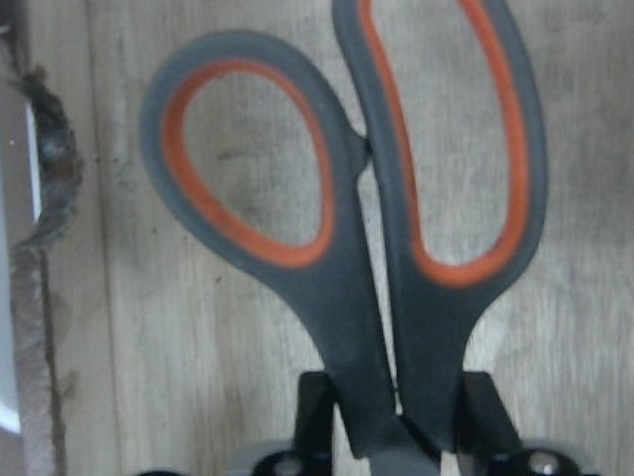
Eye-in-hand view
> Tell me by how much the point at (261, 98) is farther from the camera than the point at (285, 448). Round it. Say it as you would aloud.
Thirteen centimetres.
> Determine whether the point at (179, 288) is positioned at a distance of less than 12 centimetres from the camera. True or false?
False.
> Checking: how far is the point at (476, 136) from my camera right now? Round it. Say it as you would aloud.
Twenty-four centimetres.
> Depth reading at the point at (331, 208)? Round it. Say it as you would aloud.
Fourteen centimetres.
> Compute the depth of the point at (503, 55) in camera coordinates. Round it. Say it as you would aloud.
Fourteen centimetres.
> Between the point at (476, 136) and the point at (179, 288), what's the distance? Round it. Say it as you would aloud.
Thirteen centimetres.
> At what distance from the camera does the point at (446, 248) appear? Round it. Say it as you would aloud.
Twenty-five centimetres.
